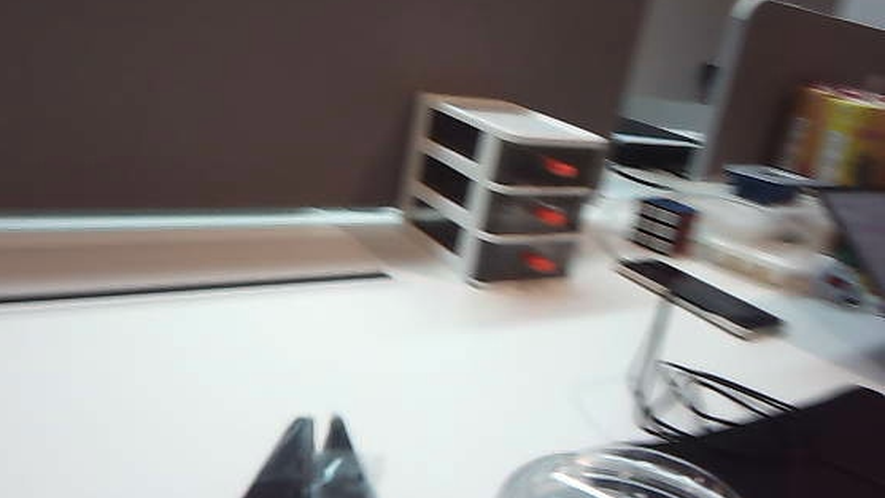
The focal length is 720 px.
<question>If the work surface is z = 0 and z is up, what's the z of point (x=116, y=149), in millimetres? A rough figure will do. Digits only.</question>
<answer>80</answer>
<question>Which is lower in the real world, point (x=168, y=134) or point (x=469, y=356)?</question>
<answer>point (x=469, y=356)</answer>
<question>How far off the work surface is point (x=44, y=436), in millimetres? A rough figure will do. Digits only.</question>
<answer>0</answer>
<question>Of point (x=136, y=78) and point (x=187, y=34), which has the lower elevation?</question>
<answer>point (x=136, y=78)</answer>
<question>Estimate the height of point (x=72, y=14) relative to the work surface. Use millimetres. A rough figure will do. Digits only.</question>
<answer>194</answer>
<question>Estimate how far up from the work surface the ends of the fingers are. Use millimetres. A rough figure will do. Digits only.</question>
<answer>212</answer>
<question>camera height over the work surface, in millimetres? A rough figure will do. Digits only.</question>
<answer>273</answer>
